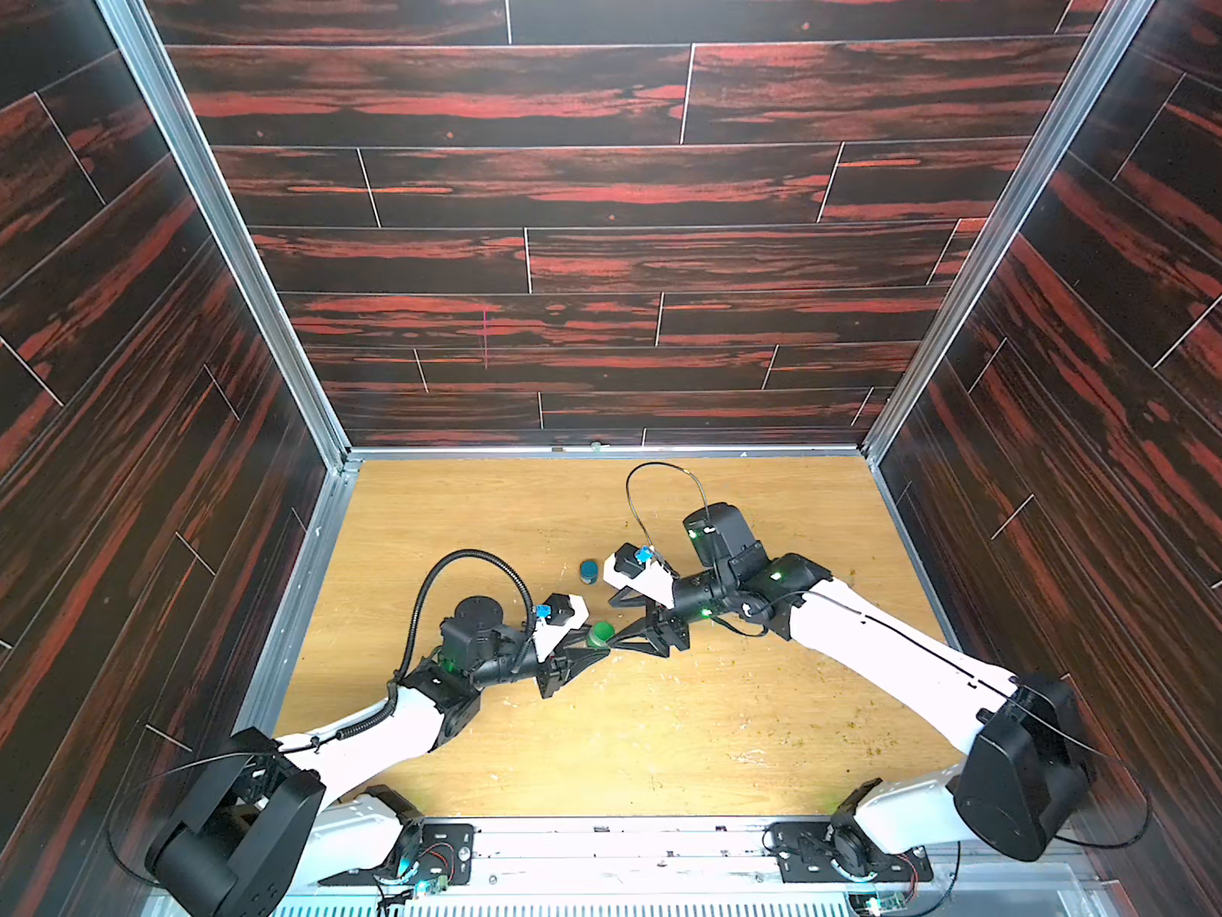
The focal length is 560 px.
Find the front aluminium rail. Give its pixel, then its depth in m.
(523, 866), 0.749 m
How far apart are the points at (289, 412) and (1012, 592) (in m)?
1.295
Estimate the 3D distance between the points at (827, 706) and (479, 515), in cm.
71.1
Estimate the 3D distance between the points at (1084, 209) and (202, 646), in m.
1.371
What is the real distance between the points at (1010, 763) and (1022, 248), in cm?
81.0
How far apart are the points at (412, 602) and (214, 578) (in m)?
0.371
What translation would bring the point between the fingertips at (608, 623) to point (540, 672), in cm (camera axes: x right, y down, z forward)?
-8.9, 5.5, -3.5
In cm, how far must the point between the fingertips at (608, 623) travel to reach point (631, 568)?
14.0
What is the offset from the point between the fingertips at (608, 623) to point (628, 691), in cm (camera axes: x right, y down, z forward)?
4.1, 13.7, 14.4
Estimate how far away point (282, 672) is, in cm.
93.9
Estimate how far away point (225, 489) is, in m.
0.880
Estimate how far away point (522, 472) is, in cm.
120.1
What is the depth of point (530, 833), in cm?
78.0
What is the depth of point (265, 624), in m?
1.003
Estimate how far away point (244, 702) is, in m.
0.934
